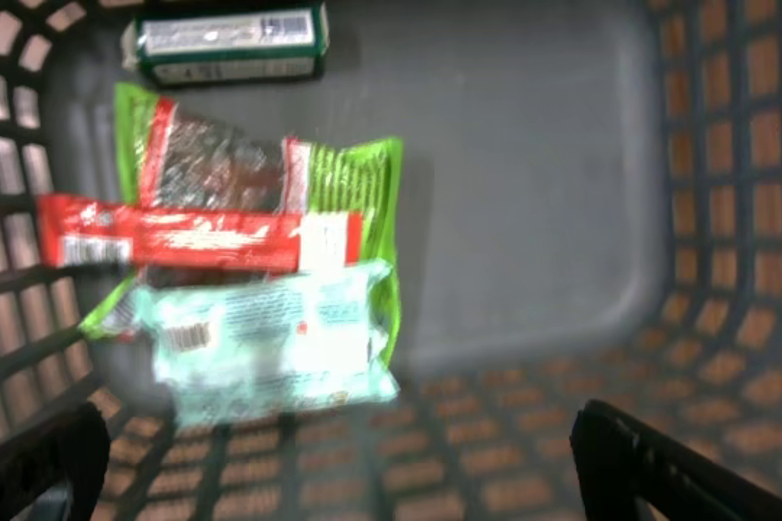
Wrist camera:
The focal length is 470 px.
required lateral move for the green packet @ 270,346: left
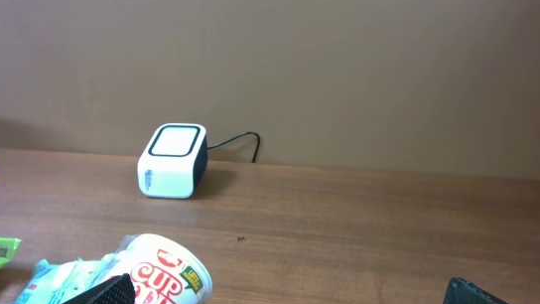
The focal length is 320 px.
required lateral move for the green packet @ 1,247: left
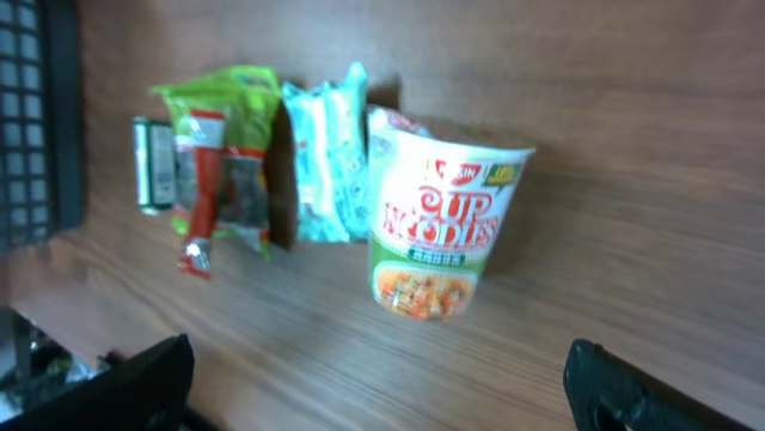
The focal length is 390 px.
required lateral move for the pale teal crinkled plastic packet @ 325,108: left
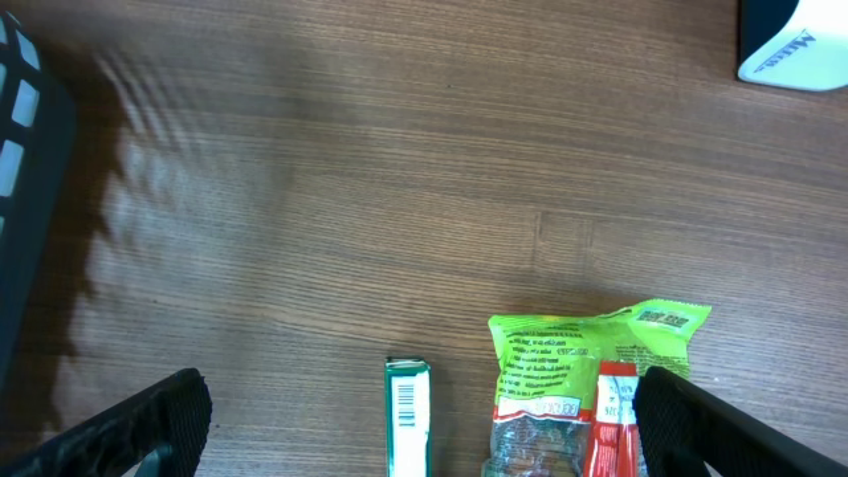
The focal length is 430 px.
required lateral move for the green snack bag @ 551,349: right
